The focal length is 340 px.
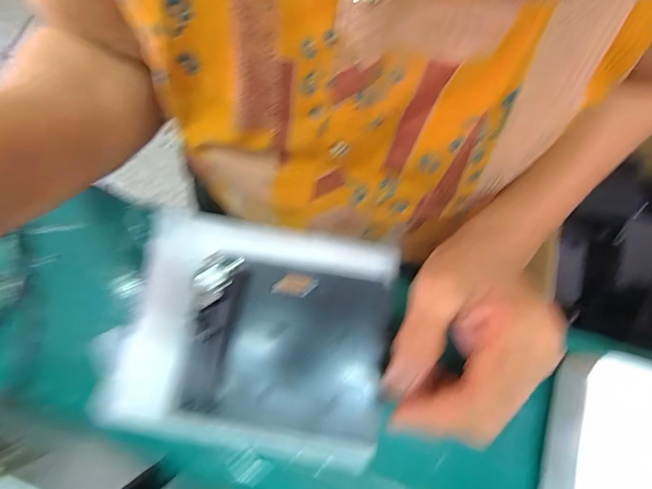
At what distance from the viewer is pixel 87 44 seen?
0.747 feet

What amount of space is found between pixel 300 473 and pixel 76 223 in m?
0.246

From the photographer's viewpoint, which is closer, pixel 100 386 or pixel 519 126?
pixel 519 126

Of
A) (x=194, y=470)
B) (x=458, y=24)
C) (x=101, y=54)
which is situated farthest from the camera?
(x=101, y=54)

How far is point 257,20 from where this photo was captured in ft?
0.561

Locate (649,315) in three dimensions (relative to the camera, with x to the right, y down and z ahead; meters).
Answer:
(0.515, 0.113, 0.547)

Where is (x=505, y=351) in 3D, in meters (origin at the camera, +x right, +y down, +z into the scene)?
(0.086, 0.051, 0.165)

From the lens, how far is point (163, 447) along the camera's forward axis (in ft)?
0.706

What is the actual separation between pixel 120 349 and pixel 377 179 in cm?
21.3

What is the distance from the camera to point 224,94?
0.212 meters

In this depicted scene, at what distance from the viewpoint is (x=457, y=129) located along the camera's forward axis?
7.61 inches

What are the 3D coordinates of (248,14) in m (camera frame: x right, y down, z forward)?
(-0.038, -0.113, 0.169)

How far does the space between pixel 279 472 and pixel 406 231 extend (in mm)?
199

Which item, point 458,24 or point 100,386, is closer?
point 458,24

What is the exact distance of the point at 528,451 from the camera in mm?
220

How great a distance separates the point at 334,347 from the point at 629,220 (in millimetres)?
655

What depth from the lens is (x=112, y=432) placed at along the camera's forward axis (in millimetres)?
217

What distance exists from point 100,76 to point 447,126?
0.757 ft

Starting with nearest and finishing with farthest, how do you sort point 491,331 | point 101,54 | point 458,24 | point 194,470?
point 458,24
point 491,331
point 194,470
point 101,54

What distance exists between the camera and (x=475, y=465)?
228mm

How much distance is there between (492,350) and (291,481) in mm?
156

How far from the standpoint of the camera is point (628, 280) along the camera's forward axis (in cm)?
58.2

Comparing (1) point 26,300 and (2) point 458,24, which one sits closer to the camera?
(2) point 458,24
